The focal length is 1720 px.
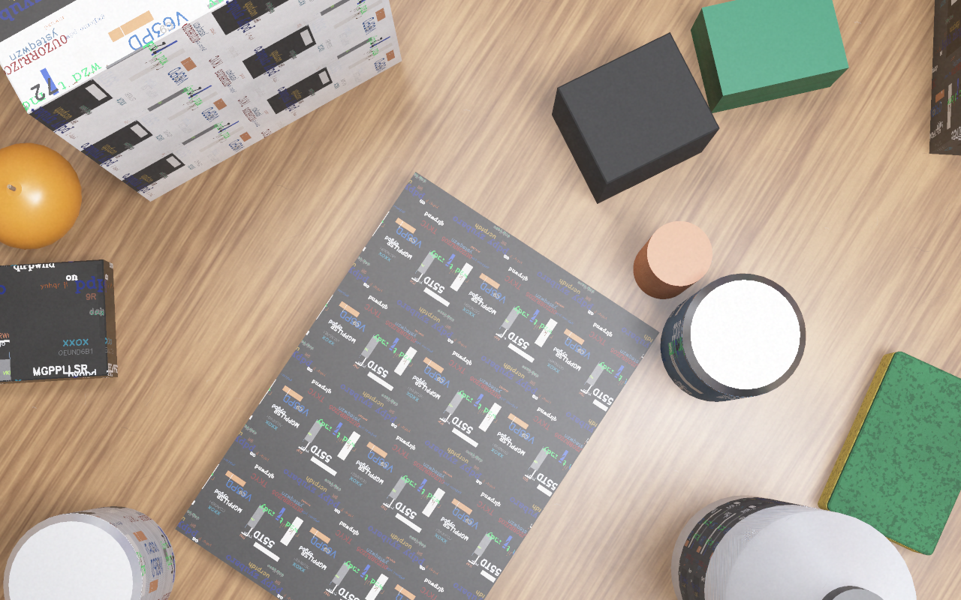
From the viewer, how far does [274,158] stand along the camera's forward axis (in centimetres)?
104.4

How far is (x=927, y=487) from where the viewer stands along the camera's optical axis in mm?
993

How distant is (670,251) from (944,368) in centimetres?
20.4

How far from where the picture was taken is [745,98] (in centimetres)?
102.0

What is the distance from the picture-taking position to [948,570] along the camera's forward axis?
3.358 feet

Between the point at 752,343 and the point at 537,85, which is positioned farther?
the point at 537,85

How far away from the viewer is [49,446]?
3.381ft

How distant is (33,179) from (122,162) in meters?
0.091

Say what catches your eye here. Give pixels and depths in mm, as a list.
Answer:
- sponge [902, 454]: 995 mm
- cylinder [673, 259]: 950 mm

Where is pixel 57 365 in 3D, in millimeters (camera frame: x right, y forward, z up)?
(-247, 1006, -38)

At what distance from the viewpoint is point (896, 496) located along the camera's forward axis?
99.3cm

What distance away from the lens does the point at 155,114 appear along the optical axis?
0.871 metres

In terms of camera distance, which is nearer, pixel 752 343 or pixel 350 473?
pixel 752 343

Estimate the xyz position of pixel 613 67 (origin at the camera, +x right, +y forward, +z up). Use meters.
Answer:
(0.074, 0.965, 0.130)

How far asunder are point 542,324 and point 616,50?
0.587 ft

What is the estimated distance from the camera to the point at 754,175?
104.3cm

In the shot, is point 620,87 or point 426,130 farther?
point 426,130

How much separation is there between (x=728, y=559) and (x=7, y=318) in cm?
45.2
